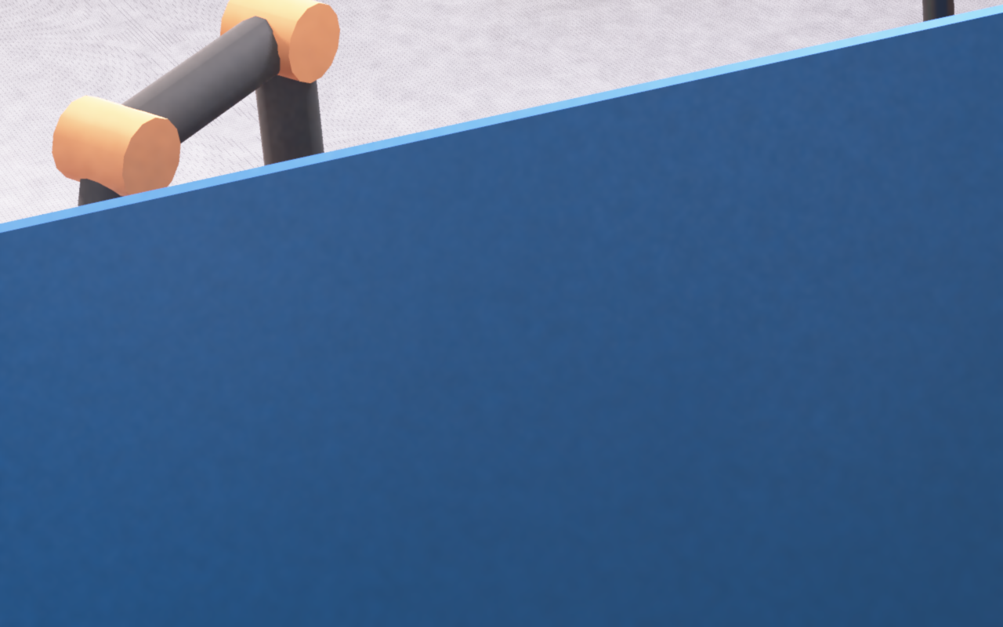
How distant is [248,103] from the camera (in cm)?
598.0

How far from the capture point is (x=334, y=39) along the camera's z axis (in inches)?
128.60

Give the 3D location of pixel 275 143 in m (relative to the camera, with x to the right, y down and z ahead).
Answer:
(-0.279, -0.210, 3.305)

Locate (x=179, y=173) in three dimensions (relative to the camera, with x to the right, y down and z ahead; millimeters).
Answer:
(-680, -296, 5671)

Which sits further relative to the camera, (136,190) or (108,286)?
(136,190)

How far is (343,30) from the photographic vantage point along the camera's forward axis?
20.803 feet

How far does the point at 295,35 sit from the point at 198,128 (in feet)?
0.56

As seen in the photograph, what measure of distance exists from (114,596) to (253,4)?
74.5 centimetres

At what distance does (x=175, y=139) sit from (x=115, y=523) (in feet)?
1.47

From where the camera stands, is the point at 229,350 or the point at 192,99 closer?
the point at 229,350

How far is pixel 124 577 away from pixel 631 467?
0.64m

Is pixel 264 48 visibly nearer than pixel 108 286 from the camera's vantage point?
No

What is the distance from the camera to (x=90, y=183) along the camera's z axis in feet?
9.98

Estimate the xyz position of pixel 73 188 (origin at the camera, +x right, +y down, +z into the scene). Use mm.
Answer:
(-896, -262, 5613)

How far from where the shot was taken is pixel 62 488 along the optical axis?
2878 millimetres

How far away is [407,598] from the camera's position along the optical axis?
10.384ft

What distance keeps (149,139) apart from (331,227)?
270 millimetres

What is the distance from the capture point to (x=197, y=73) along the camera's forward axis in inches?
122.94

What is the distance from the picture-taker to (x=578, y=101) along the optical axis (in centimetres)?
297.9

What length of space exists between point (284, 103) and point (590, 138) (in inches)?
18.13

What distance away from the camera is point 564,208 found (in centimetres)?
302.2
